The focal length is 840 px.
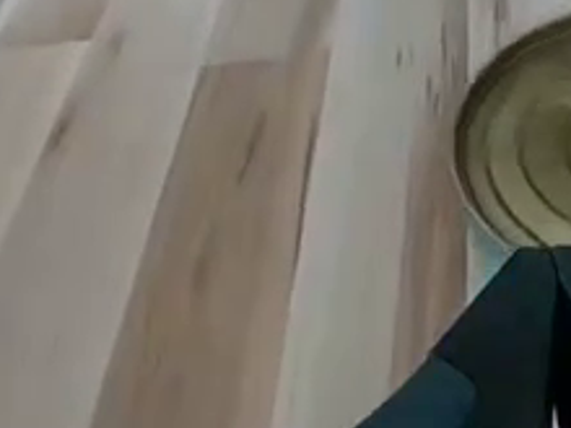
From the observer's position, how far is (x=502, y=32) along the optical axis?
253 mm

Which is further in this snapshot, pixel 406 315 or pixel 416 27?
pixel 416 27

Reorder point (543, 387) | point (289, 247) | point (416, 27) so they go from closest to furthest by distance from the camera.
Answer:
point (543, 387) → point (289, 247) → point (416, 27)

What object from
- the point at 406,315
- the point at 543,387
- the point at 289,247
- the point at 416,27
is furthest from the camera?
the point at 416,27

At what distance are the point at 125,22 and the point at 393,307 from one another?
159 mm

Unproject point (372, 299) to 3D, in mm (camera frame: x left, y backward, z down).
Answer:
(-22, -210, 21)

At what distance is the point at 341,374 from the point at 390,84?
9.5 cm

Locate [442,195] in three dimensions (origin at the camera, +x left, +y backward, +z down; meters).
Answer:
(-0.042, -0.222, -0.005)

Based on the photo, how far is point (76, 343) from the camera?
0.23 metres

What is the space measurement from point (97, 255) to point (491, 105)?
0.375 ft

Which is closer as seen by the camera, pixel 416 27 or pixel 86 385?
pixel 86 385

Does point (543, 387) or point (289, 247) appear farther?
point (289, 247)

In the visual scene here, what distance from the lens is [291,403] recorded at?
0.658 feet

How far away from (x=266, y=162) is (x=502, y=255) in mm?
77

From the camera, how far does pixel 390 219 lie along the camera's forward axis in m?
0.22

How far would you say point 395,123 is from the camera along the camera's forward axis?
0.24m

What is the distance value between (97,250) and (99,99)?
0.205ft

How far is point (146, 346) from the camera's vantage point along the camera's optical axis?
0.22m

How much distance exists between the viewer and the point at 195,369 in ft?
0.70

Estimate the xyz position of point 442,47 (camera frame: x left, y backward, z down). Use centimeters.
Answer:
(-4.9, -25.7, -5.2)

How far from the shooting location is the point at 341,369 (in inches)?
7.93

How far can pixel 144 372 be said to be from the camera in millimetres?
219

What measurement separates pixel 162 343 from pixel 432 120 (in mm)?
93
